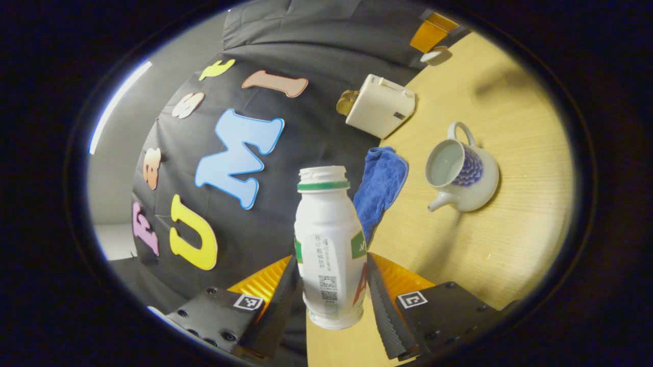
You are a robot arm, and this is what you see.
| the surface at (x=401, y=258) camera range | 21.3 centimeters. |
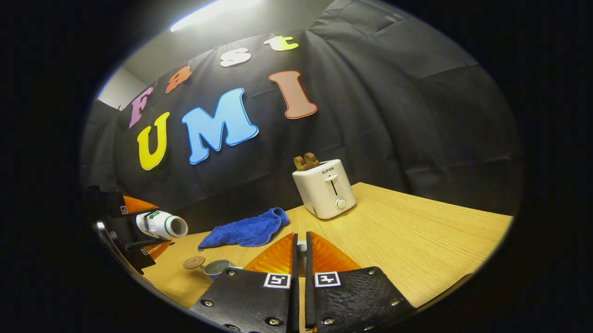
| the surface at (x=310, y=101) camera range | 64.9 centimeters. |
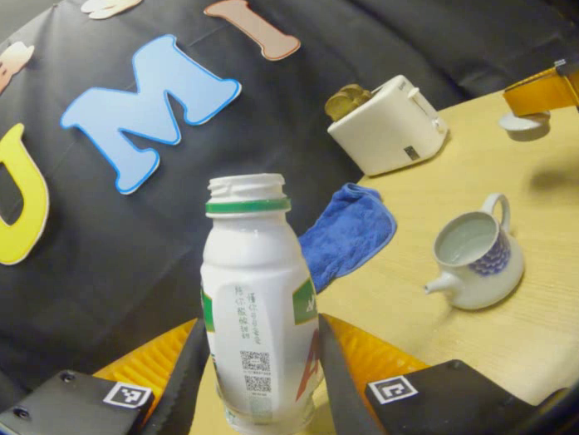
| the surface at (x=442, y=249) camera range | 18.1 centimeters. |
